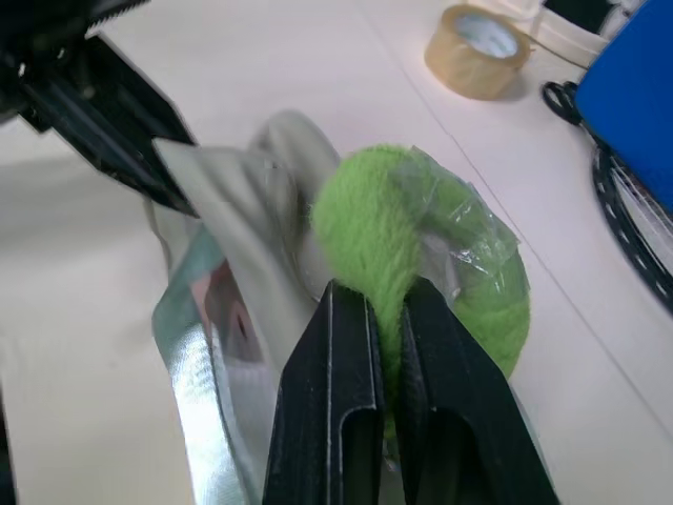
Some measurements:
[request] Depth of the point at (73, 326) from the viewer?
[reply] 23.8 cm.
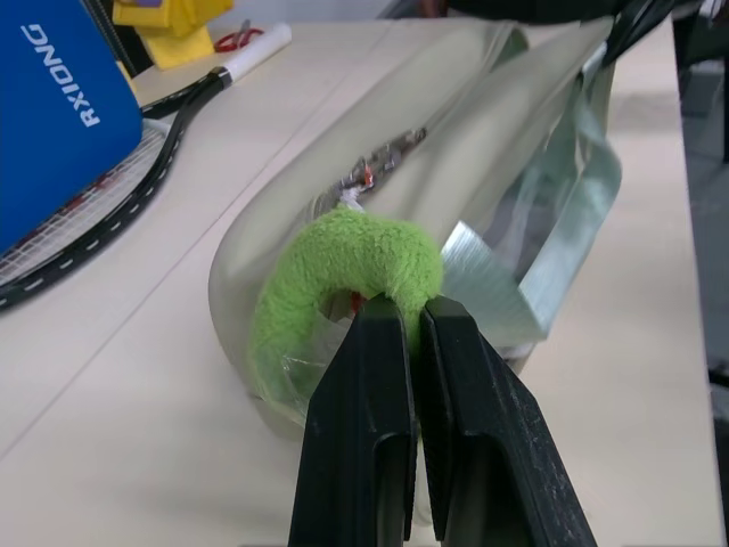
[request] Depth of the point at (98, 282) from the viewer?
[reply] 36.5 cm.
